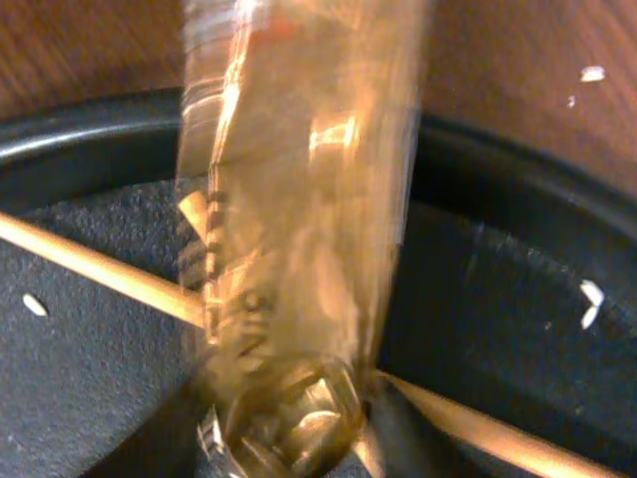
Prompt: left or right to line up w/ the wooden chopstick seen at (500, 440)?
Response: Right

